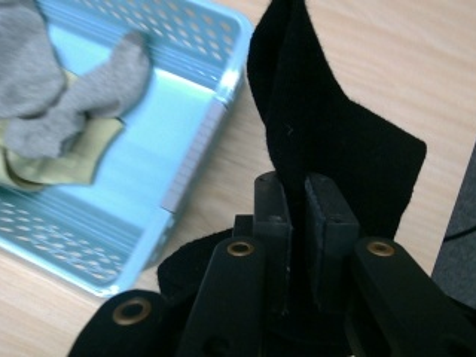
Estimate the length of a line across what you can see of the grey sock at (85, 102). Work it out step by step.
Real span ~ 13.5 cm
Endpoints: (18, 152), (147, 57)
Apparent span = sqrt((147 - 18)**2 + (152 - 57)**2) = 160 px
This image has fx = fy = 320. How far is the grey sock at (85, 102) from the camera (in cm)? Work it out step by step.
Depth = focal length * real span / apparent span = 320 * 13.5 / 160 = 27.0 cm
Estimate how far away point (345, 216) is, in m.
0.08
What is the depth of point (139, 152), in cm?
29.7
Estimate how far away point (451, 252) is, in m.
0.91
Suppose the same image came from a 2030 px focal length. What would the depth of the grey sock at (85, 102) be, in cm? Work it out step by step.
Depth = focal length * real span / apparent span = 2030 * 13.5 / 160 = 171.3 cm
